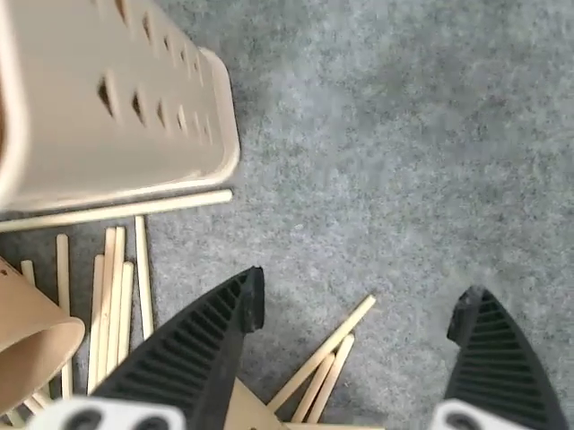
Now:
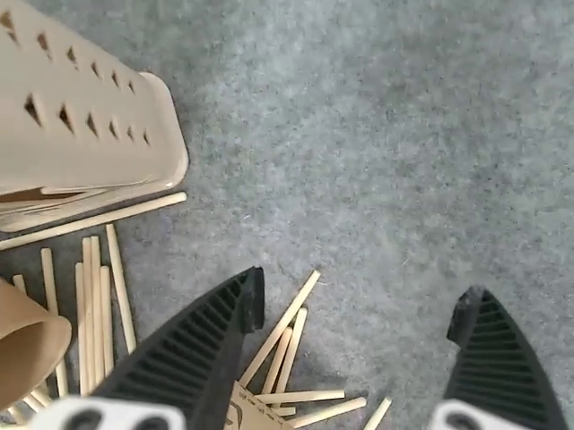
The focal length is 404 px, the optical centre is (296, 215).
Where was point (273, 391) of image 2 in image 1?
[304, 421]
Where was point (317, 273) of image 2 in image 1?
[372, 299]
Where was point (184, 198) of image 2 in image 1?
[229, 197]
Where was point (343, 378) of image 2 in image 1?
[383, 414]
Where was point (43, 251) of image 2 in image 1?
[59, 237]
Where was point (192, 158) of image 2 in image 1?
[244, 152]
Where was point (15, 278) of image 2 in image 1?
[24, 264]
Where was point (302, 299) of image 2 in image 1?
[352, 325]
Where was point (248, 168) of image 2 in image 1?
[307, 172]
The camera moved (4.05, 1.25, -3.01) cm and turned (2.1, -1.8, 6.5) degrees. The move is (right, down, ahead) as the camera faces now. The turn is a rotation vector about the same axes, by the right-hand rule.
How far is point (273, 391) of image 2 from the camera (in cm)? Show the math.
Same point in image 1: (304, 421)
Lens distortion: small
Corrected for the turn = (304, 421) rotated by (-2.1, 1.8, -6.5) degrees = (342, 437)
Parallax in x = 342 - 273 = 69 px
Pixels from centre = 342 - 296 = 46 px
Depth = (focal length * move right - pixels from centre * move ahead) / parallax = (404 * 4.05 - 46 * (-3.01)) / 69 = (1636.2 - (-138.46)) / 69 = 1774.66 / 69 = 25.7 cm
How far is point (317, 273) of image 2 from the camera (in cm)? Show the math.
Same point in image 1: (372, 299)
Lens distortion: small
Corrected for the turn = (372, 299) rotated by (-2.1, 1.8, -6.5) degrees = (396, 305)
Parallax in x = 396 - 317 = 79 px
Pixels from centre = 396 - 296 = 100 px
Depth = (focal length * move right - pixels from centre * move ahead) / parallax = (404 * 4.05 - 100 * (-3.01)) / 79 = (1636.2 - (-301)) / 79 = 1937.2 / 79 = 24.5 cm
